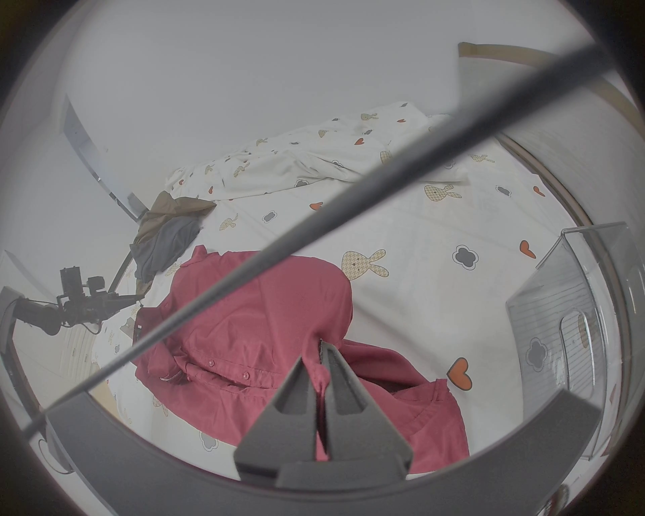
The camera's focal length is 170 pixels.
estimated depth of point [395, 385] (m) ... 0.158
depth order point [444, 362] vs point [210, 114] - farther ... point [210, 114]
spatial distance point [455, 247] to point [395, 385] (m) ... 0.241
